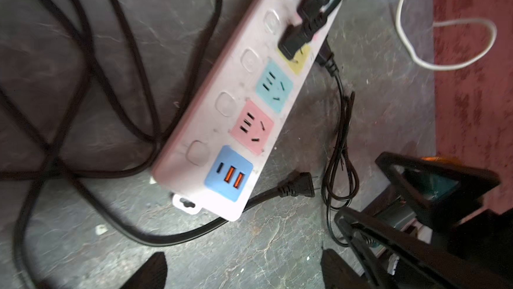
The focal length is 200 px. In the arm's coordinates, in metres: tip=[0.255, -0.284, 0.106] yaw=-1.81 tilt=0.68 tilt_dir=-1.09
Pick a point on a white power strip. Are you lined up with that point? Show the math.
White power strip: pixel (211, 160)
Spot straight below the gripper: (190, 207)
Offset right in the picture ≈ 0.009 m
Offset up in the picture ≈ 0.040 m
Picture right, in the arm's axes = (cos(yaw), sin(yaw)) = (cos(-1.81), sin(-1.81)) = (-0.237, -0.972)
Picture up, in the arm's axes = (-sin(yaw), cos(yaw)) = (0.972, -0.237)
Move = offset right × picture right + offset up × picture up = 0.009 × (-0.237, -0.972) + 0.040 × (0.972, -0.237) = (0.037, -0.018) m
New position = tip + move = (0.255, -0.284) + (0.037, -0.018) = (0.292, -0.302) m
Length of the move = √(0.037² + (-0.018)²) = 0.041 m
Lined up (within 0.02 m)? 0.041 ≥ 0.02, so no
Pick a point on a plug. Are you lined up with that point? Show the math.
Plug: pixel (299, 187)
Spot straight below the gripper: (190, 207)
Offset right in the picture ≈ 0.121 m
Offset up in the picture ≈ 0.004 m
Picture right, in the arm's axes = (cos(yaw), sin(yaw)) = (cos(-1.81), sin(-1.81)) = (-0.237, -0.972)
Picture up, in the arm's axes = (-sin(yaw), cos(yaw)) = (0.972, -0.237)
Move = offset right × picture right + offset up × picture up = 0.121 × (-0.237, -0.972) + 0.004 × (0.972, -0.237) = (-0.025, -0.119) m
New position = tip + move = (0.255, -0.284) + (-0.025, -0.119) = (0.230, -0.403) m
Length of the move = √((-0.025)² + (-0.119)²) = 0.122 m
Lined up (within 0.02 m)? 0.122 ≥ 0.02, so no
